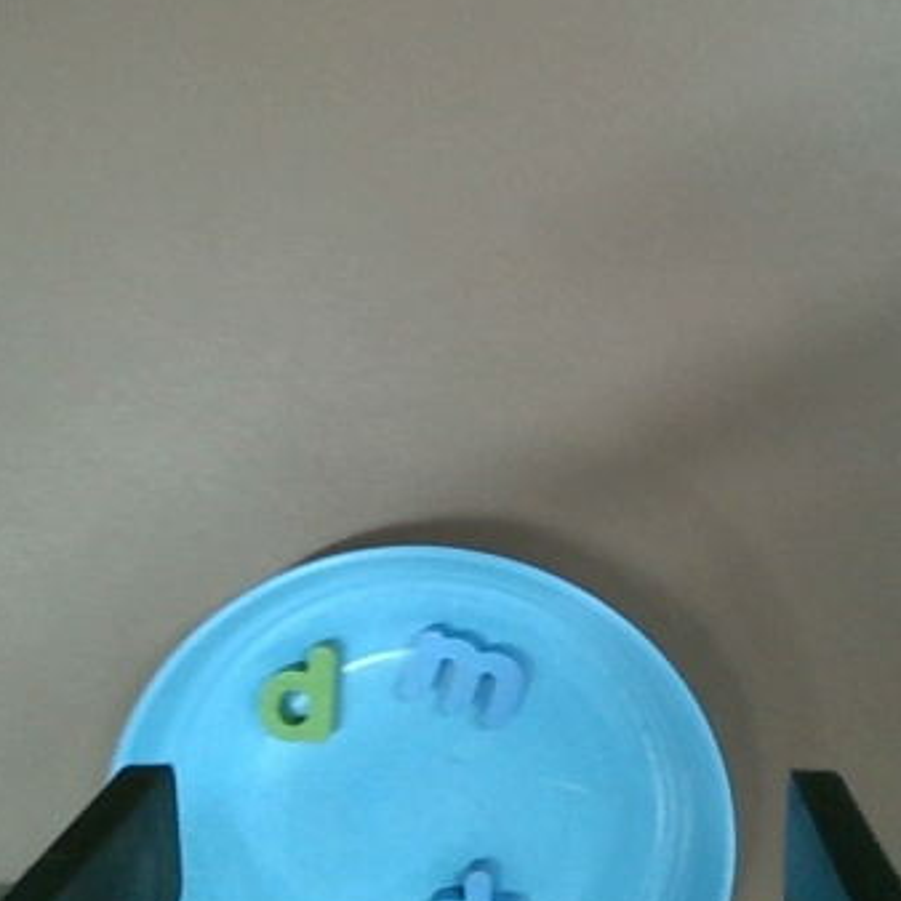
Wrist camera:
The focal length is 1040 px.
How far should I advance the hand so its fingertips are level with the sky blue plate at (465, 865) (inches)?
Roughly 7.0 inches.

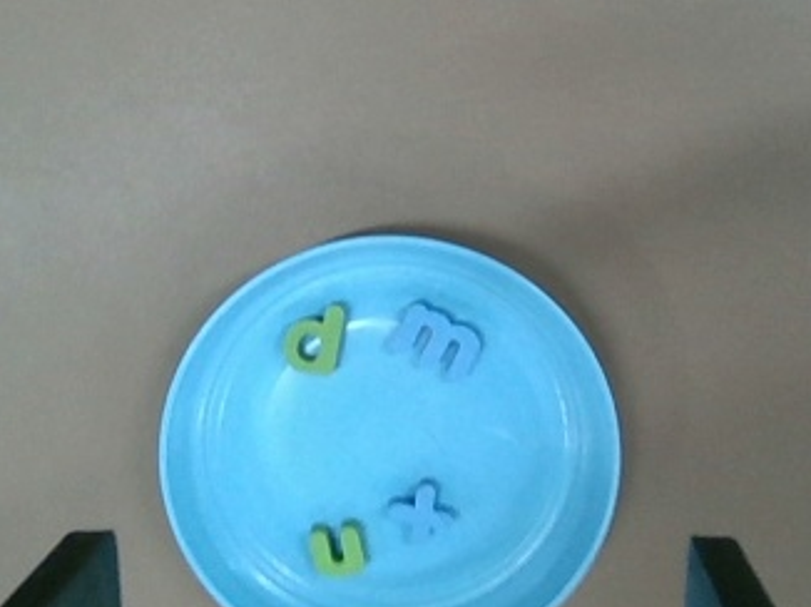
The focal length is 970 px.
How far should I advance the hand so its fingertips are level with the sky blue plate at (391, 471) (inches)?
Roughly 10.7 inches.

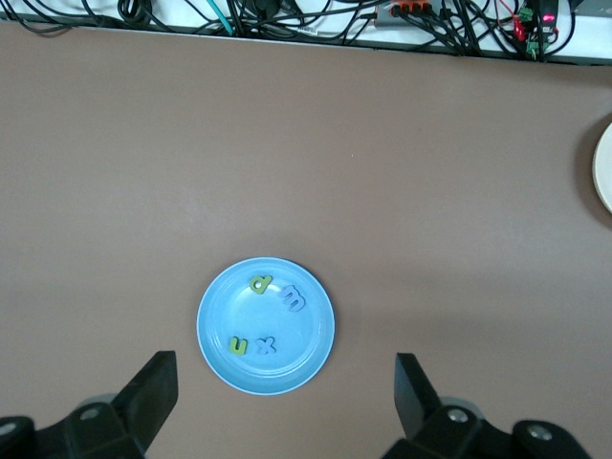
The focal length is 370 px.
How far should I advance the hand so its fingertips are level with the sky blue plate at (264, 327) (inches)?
Roughly 15.0 inches.

